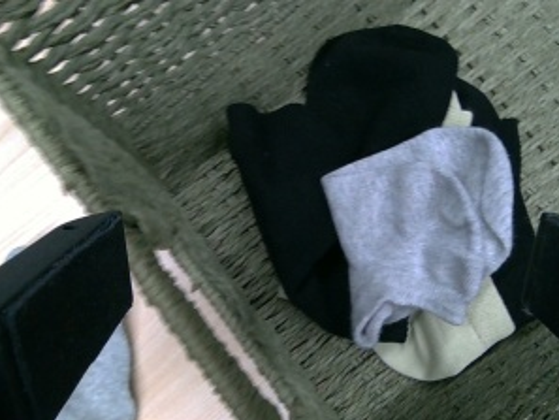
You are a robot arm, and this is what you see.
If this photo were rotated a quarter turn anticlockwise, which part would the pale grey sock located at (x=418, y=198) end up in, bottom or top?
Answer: Top
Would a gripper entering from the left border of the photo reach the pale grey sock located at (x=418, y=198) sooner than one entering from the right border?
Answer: No
